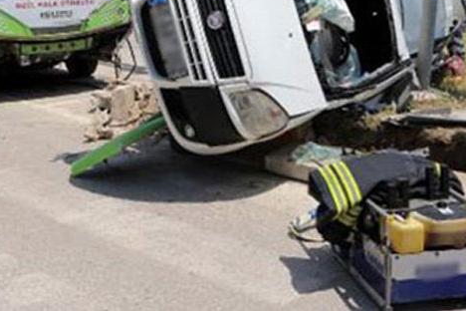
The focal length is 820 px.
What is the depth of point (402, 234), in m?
3.63
